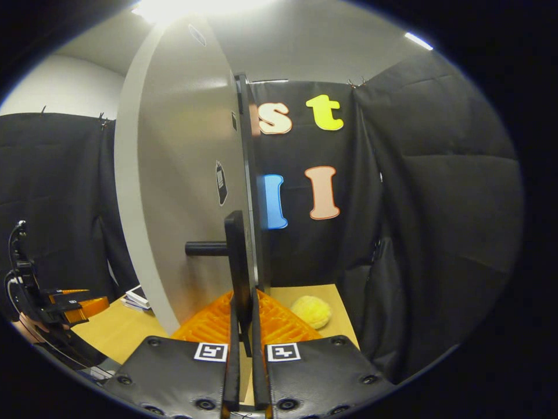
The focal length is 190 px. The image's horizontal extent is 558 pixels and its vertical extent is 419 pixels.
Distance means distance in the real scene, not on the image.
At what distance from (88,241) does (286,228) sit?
1.36m

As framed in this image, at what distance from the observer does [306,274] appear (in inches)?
39.31

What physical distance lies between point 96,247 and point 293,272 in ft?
4.40

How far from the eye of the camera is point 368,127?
0.88 m

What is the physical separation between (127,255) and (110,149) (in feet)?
2.70

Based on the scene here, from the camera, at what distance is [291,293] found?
2.774ft

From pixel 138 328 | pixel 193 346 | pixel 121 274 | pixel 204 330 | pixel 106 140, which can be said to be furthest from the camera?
pixel 121 274

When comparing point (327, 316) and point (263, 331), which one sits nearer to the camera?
point (263, 331)

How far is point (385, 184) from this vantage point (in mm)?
850

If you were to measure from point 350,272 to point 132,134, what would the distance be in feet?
3.76

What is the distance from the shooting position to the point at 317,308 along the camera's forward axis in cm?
57.5

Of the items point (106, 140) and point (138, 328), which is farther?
point (106, 140)

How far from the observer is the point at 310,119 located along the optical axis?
0.91 meters

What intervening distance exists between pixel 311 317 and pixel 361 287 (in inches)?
21.08

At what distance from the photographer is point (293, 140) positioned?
35.67 inches

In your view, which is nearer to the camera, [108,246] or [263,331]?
[263,331]

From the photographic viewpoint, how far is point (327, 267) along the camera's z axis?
3.313ft

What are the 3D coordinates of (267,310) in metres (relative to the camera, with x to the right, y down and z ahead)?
(-0.004, 0.069, 0.097)

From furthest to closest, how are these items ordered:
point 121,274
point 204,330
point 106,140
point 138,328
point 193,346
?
point 121,274 → point 106,140 → point 138,328 → point 204,330 → point 193,346

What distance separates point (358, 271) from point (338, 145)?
0.81 meters

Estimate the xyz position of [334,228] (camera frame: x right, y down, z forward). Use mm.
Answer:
(309, 118, 987)

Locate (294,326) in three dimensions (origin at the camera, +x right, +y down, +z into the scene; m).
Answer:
(0.012, 0.068, 0.079)

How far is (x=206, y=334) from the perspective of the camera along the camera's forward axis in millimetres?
67
